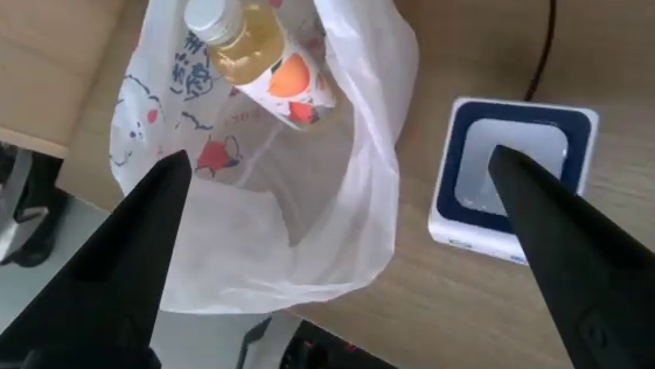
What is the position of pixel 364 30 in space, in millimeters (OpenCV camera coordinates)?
(27, -112, 278)

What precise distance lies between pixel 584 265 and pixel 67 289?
0.11 metres

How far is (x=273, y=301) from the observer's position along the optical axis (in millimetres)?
315

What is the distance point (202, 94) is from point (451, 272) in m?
0.30

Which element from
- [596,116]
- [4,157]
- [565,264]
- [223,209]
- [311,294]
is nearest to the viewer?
[565,264]

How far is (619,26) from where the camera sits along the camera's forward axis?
1.070 feet

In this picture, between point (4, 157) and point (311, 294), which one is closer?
point (311, 294)

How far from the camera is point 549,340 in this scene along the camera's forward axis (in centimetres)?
29.7

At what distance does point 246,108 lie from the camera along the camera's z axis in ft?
1.46

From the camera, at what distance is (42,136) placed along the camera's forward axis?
58.3 cm

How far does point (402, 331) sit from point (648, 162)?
23.3 cm

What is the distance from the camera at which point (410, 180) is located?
0.37 m

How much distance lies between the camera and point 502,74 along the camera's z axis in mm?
354

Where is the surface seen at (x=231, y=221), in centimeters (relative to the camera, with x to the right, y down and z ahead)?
(-9.8, 3.8, 38.4)

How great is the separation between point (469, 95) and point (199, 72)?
0.26 m

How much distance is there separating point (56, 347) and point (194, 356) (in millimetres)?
1421

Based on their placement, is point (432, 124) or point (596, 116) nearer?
point (596, 116)

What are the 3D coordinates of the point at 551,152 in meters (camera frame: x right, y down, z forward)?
(0.152, -0.022, 0.265)

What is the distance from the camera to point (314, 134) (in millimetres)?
413

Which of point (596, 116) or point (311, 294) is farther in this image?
point (311, 294)

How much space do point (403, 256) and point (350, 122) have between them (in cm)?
14.6

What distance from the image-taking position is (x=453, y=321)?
0.33m

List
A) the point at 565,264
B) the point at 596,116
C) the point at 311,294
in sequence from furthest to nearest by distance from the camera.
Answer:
the point at 311,294 → the point at 596,116 → the point at 565,264
